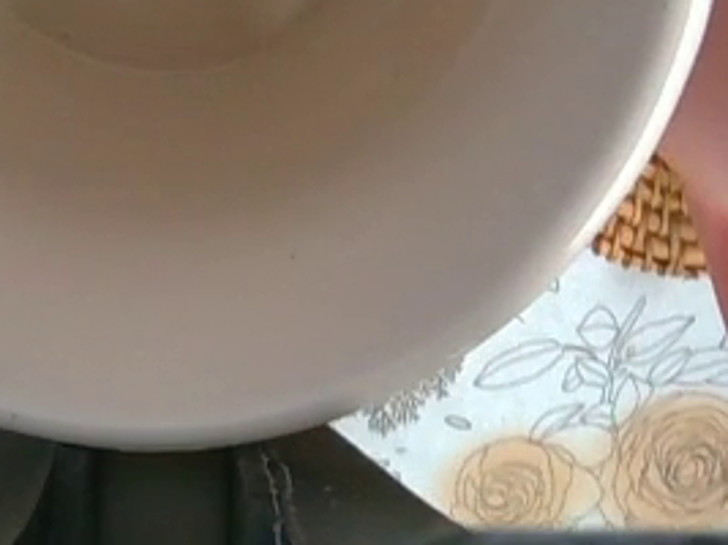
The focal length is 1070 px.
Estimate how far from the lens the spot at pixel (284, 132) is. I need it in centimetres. 12.7 cm
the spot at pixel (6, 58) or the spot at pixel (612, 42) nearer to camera the spot at pixel (612, 42)
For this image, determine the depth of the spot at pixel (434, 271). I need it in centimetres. 9.8 cm
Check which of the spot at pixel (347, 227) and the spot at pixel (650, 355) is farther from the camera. the spot at pixel (650, 355)
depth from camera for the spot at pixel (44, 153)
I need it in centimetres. 12.3 cm
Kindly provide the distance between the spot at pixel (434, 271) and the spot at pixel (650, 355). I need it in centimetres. 16.3 cm
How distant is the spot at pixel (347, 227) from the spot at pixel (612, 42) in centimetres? 3.1 cm
